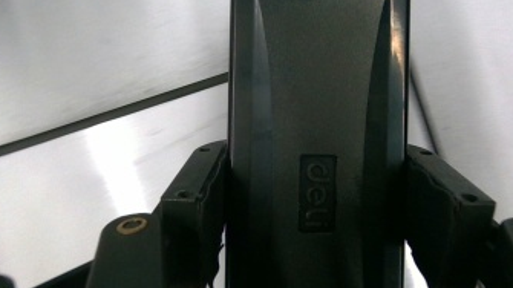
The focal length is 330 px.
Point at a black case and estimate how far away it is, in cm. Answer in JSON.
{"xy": [319, 57], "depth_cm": 7.8}
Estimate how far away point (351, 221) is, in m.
0.078
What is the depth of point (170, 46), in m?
0.119
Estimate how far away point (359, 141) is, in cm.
7.8
